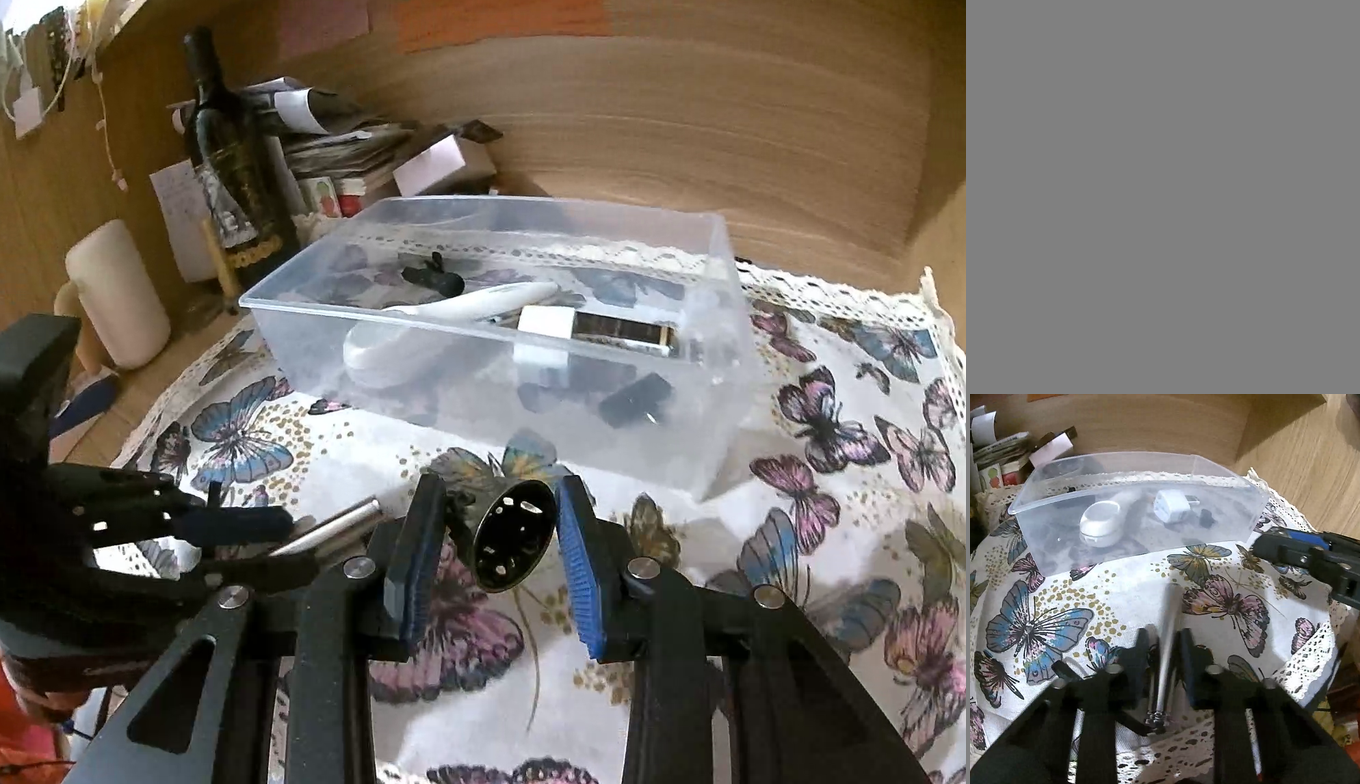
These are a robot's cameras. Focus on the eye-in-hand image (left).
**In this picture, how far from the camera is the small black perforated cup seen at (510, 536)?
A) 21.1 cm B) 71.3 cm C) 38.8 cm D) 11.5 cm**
D

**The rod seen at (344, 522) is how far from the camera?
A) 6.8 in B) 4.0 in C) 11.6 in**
A

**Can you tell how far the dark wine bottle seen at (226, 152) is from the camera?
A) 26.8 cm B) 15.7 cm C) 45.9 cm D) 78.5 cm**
A

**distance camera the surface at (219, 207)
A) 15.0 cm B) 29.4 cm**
B

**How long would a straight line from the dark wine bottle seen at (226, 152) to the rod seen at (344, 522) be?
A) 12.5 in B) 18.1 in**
A

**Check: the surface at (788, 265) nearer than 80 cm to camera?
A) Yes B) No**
A

